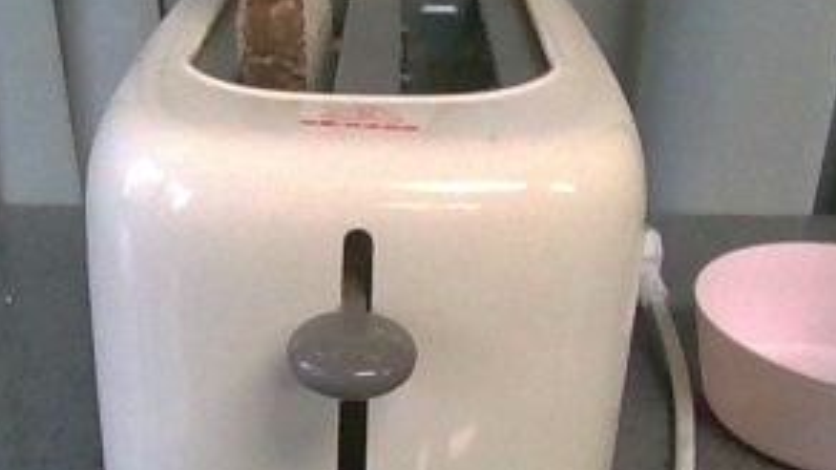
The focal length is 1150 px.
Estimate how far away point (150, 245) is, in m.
0.233
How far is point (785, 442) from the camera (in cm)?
39.6
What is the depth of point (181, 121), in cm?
23.6
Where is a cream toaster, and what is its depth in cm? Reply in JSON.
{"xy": [365, 282], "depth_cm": 22.6}
